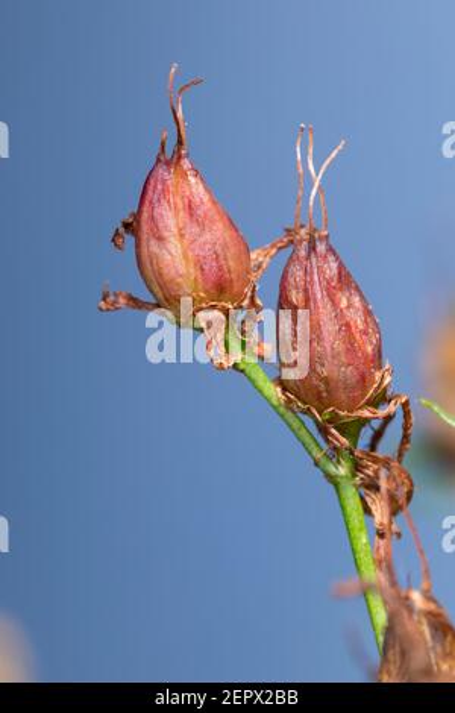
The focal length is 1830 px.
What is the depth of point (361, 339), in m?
0.081
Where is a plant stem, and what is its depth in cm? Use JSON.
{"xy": [338, 483], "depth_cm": 8.2}
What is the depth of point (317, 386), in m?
0.081
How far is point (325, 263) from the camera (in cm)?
8.2
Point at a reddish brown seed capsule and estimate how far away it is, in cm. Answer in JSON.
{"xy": [328, 317], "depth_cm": 8.1}
